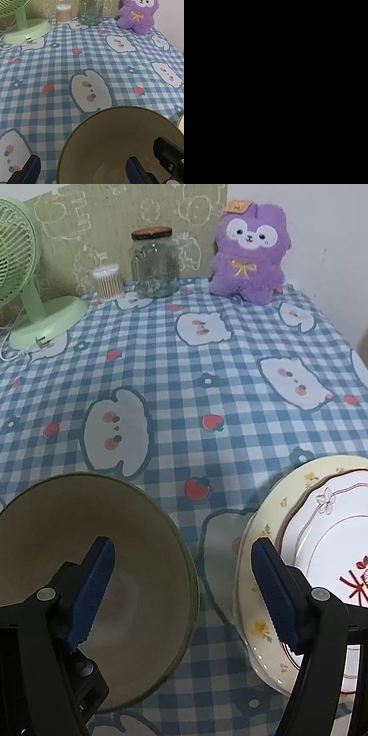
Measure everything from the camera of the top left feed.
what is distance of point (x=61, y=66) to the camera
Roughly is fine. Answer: about 12 inches
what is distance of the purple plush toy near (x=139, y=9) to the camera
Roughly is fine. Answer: about 17 inches
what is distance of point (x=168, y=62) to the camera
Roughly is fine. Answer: about 15 inches
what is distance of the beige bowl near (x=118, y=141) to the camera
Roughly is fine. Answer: about 6 inches
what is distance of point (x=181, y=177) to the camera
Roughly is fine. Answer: about 2 inches
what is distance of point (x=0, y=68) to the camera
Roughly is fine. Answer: about 12 inches
